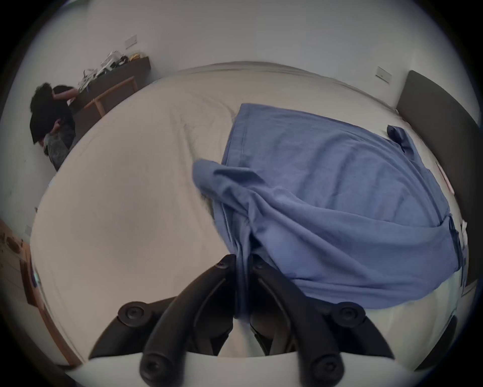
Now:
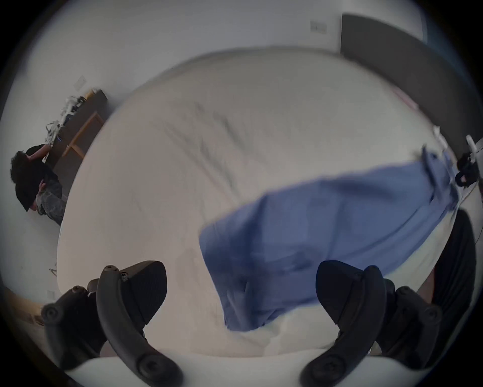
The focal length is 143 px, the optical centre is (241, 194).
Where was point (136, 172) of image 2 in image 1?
[123, 172]
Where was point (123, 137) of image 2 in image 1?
[137, 115]
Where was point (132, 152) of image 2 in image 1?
[134, 139]
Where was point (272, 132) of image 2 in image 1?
[334, 195]
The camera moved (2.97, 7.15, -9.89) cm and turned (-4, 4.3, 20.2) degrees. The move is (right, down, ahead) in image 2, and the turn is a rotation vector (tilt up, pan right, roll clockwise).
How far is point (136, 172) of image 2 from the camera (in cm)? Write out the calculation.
Same point in image 1: (123, 172)
Lens distortion: too large to triangulate
Depth ≈ 25.9 cm
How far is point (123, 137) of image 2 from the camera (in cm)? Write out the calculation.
Same point in image 1: (137, 115)
Lens distortion: too large to triangulate
Depth ≈ 36.1 cm
